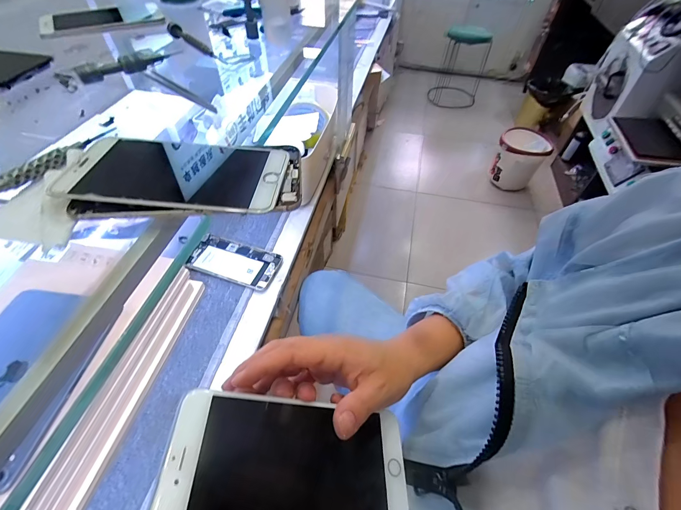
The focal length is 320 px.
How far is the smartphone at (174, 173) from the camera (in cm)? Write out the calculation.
Opposite edges: (54, 180), (300, 173)
Real span parallel to the image plane ≈ 18.4 cm
Apparent span = √((300 - 54)² + (180 - 173)²) = 246 px
Distance from the camera = focal length · real span / apparent span = 320 · 18.4 / 246 = 23.9 cm
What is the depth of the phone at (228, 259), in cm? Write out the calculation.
Opposite edges: (195, 249), (275, 274)
Real span parallel to the image plane ≈ 14.3 cm
Apparent span = √((275 - 195)² + (274 - 249)²) = 84 px
Distance from the camera = focal length · real span / apparent span = 320 · 14.3 / 84 = 54.5 cm
